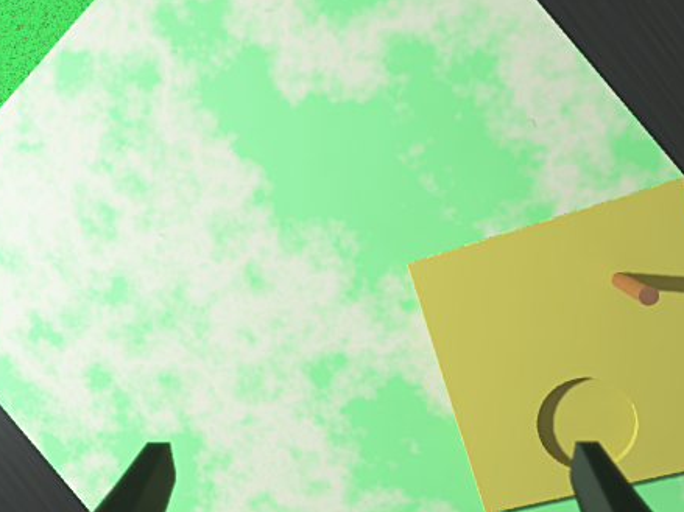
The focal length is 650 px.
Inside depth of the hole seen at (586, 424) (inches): 0.2
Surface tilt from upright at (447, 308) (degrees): 90
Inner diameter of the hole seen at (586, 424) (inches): 2.0
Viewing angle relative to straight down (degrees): 14
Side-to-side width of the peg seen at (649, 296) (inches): 0.3
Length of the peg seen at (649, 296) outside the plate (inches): 2.6
